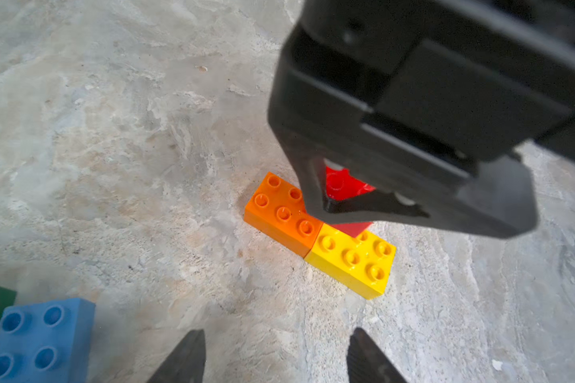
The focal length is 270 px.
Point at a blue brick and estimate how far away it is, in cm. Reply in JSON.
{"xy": [39, 357], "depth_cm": 12.0}
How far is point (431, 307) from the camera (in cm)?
16.9
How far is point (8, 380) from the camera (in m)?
0.115
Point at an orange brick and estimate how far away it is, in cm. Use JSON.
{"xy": [276, 213], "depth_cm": 17.0}
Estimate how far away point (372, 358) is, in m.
0.076
